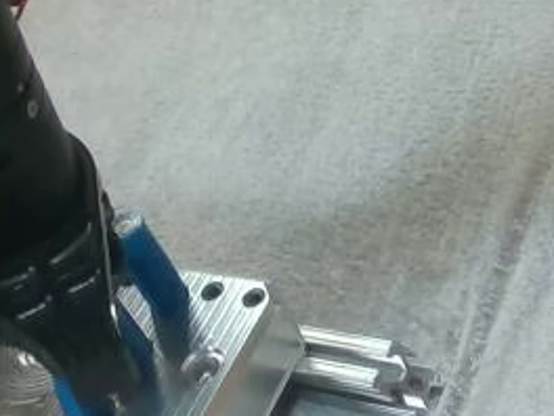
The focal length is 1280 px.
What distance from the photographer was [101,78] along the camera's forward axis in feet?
2.681

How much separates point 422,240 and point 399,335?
0.056 metres

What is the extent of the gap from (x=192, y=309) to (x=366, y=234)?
0.373 feet

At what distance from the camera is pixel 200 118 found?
0.752 meters

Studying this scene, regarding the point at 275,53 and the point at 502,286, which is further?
the point at 275,53

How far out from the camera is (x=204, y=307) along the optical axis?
56.0 centimetres

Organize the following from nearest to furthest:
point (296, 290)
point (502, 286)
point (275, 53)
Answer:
point (502, 286) < point (296, 290) < point (275, 53)

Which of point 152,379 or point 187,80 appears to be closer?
point 152,379

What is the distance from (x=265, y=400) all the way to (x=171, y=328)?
0.051 m

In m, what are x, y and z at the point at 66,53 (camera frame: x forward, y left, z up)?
(0.852, 0.135, 0.100)

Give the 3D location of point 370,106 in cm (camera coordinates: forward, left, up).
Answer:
(70.2, -5.1, 5.6)

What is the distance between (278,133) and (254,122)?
0.020 m

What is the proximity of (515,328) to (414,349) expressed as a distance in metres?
0.047

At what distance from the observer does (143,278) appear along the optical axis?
55.4cm

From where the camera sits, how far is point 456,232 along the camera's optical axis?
614mm

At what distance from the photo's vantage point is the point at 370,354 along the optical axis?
0.554 meters

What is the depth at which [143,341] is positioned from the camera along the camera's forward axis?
21.82 inches

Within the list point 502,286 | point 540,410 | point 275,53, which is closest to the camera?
point 540,410

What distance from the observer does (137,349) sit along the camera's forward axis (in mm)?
548

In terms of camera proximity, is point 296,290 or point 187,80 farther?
point 187,80

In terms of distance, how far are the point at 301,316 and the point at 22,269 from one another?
21.6cm

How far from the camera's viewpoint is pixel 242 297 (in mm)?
556

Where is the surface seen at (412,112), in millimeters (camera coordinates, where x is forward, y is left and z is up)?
(685, -72, 52)
